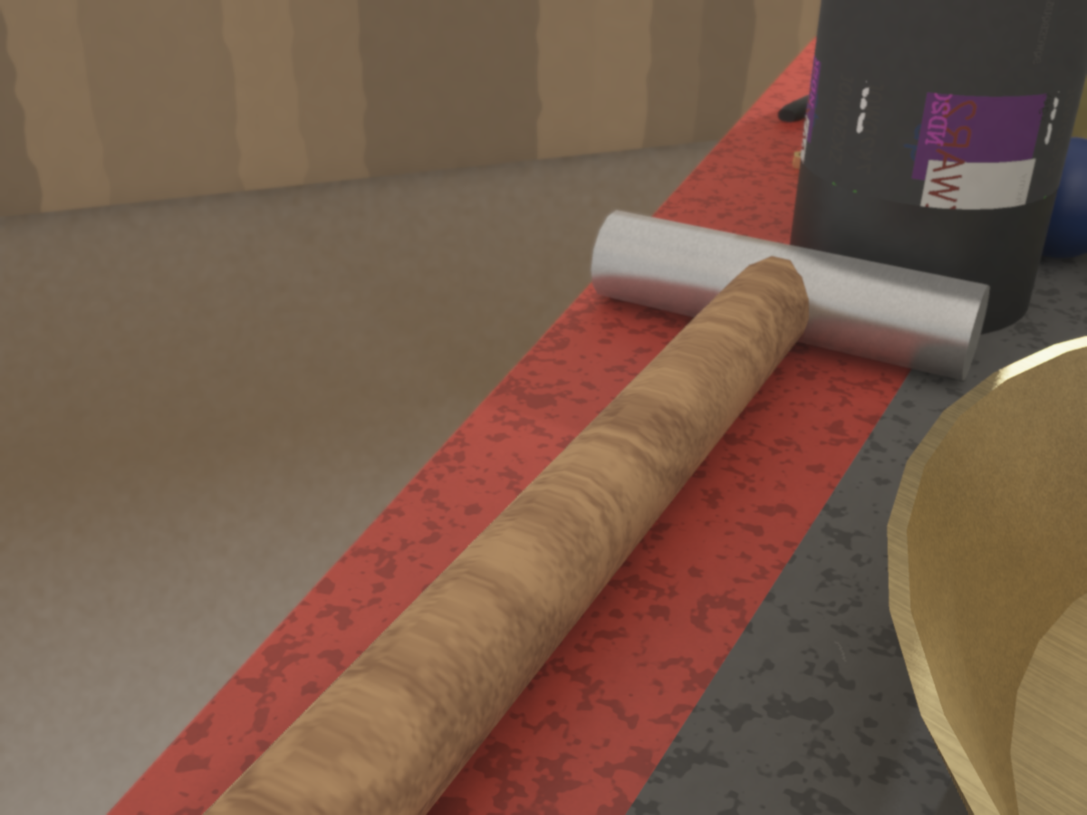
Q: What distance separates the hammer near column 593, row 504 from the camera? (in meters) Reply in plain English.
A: The camera depth at the hammer near column 593, row 504 is 0.227 m.
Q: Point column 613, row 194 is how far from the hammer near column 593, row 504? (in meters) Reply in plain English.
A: Between the hammer near column 593, row 504 and point column 613, row 194, the distance is 3.026 m.
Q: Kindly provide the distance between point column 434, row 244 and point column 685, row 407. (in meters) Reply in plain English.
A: The segment joining point column 434, row 244 and point column 685, row 407 has a length of 2.650 m.
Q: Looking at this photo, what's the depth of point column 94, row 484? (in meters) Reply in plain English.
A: The z-distance from the camera to point column 94, row 484 is 1.944 m.
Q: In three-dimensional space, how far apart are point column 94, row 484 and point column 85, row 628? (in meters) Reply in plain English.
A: The real-world distance between point column 94, row 484 and point column 85, row 628 is approximately 0.374 m.
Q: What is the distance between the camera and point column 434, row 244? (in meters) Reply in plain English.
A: From the viewpoint of this photo, point column 434, row 244 is 2.863 m away.
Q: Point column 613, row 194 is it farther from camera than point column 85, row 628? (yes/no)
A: Yes
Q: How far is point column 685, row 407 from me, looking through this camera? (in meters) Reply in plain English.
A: Point column 685, row 407 has a depth from the camera of 0.261 m.
